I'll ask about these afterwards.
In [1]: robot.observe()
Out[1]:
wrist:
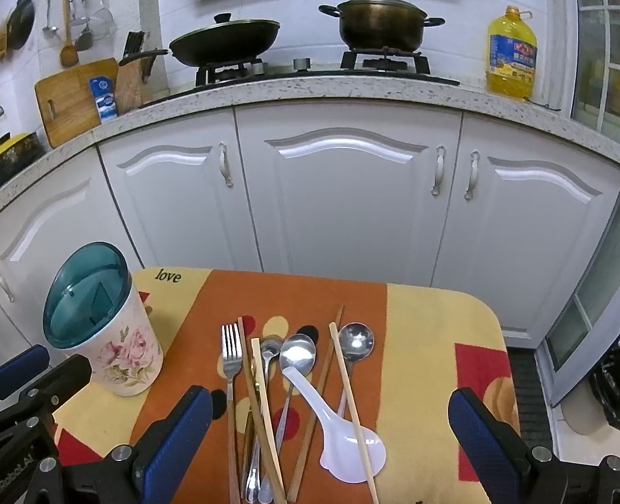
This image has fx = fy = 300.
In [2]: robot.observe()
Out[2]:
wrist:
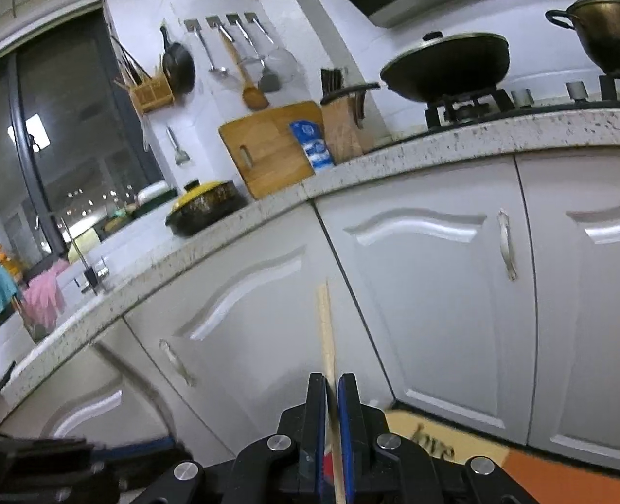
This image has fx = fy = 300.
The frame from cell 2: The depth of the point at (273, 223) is six hundred twenty-nine millimetres.
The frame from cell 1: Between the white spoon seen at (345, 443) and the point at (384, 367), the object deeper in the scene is the point at (384, 367).
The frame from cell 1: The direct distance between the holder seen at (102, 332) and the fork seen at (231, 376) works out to one hundred forty-six millimetres.
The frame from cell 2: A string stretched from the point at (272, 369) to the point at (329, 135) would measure seven hundred fifty-five millimetres.
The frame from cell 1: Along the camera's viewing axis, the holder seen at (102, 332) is two hundred eighteen millimetres out.
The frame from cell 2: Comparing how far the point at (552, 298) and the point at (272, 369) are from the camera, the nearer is the point at (552, 298).
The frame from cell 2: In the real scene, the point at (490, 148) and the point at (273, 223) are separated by four hundred forty-one millimetres, point to point.
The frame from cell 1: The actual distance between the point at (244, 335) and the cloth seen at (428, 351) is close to two hundred sixteen millimetres.
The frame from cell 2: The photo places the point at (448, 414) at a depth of six hundred fifty millimetres.
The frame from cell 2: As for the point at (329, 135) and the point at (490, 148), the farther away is the point at (329, 135).
